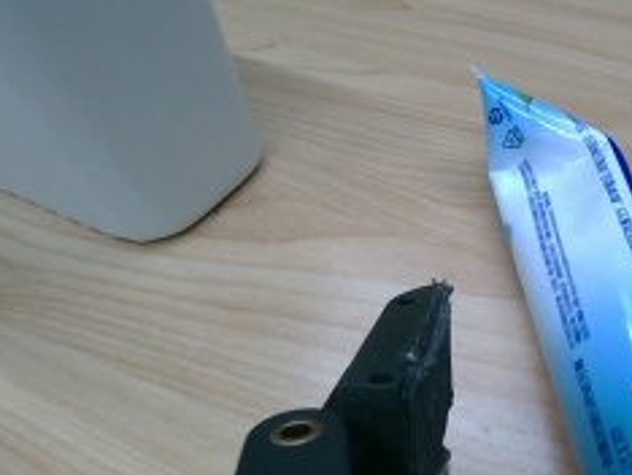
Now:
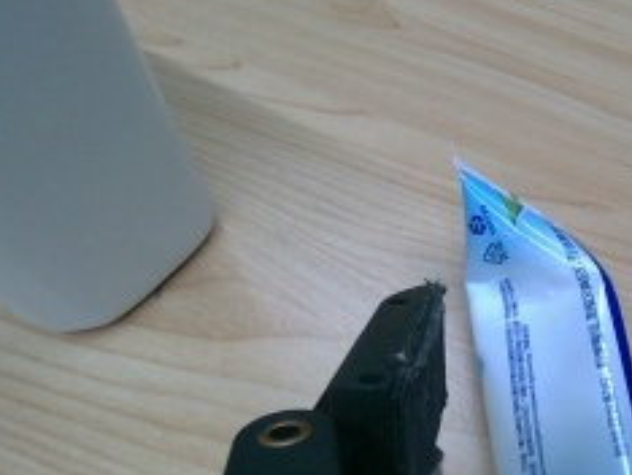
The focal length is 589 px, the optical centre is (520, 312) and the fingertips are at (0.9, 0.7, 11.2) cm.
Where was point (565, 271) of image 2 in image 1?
[576, 143]
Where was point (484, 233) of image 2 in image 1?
[502, 122]
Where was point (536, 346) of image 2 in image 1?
[556, 204]
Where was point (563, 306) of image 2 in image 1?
[577, 171]
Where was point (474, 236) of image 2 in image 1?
[493, 126]
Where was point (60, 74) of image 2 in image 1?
out of view
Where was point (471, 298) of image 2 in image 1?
[494, 182]
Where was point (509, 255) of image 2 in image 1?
[525, 136]
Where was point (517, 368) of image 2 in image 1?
[541, 221]
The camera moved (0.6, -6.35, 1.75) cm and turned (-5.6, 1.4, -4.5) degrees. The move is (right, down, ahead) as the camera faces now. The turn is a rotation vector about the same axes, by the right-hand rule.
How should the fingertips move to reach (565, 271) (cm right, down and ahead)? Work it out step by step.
Same point in image 1: (576, 143)
Lens distortion: small
With the camera's turn undone = (576, 143) rotated by (5.6, -1.4, 4.5) degrees = (579, 84)
Parallax in y = 84 − 271 = -187 px
Pixels from centre = 84 − 312 = -228 px
Depth = (focal length × move down − pixels from centre × move ahead) ÷ parallax = (589 × (-6.35) − (-228) × 1.75) ÷ (-187) = (-3740.15 − (-399)) ÷ (-187) = -3341.15 ÷ (-187) = 17.9 cm
Right of the camera = (x − centre x) × depth ÷ focal length = (565 − 520) × 17.9 ÷ 589 = 1.4 cm
Down from the camera = (y − centre y) × depth ÷ focal length = (271 − 312) × 17.9 ÷ 589 = -1.2 cm
From the fingertips = (right, down, depth) − fingertips = (1.4, -1.2, 17.9) − (0.9, 0.7, 11.2) = (0.5, -1.9, 6.7) cm
Between the fingers? no
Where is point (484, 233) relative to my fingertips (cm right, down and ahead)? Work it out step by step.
Same point in image 1: (502, 122)
Lens distortion: small
With the camera's turn undone = (502, 122) rotated by (5.6, -1.4, 4.5) degrees = (504, 55)
Parallax in y = 55 − 233 = -178 px
Pixels from centre = 55 − 312 = -257 px
Depth = (focal length × move down − pixels from centre × move ahead) ÷ parallax = (589 × (-6.35) − (-257) × 1.75) ÷ (-178) = (-3740.15 − (-449.75)) ÷ (-178) = -3290.4 ÷ (-178) = 18.5 cm
Right of the camera = (x − centre x) × depth ÷ focal length = (484 − 520) × 18.5 ÷ 589 = -1.1 cm
Down from the camera = (y − centre y) × depth ÷ focal length = (233 − 312) × 18.5 ÷ 589 = -2.5 cm
From the fingertips = (right, down, depth) − fingertips = (-1.1, -2.5, 18.5) − (0.9, 0.7, 11.2) = (-2.0, -3.2, 7.3) cm
Between the fingers? no
